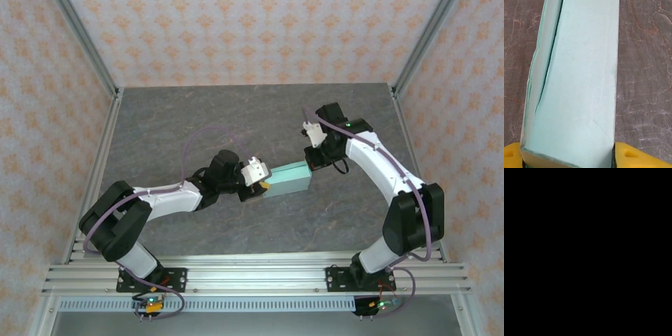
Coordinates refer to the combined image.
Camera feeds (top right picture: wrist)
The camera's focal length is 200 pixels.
<question>how far till the fingertips are even with the paper box located at [574, 87]</question>
<answer>21 millimetres</answer>
<question>In gripper terms, how much left/right and up/down until the tool tip points at the paper box located at [574, 87]?</question>
<answer>2 millimetres to the right / 25 millimetres up</answer>
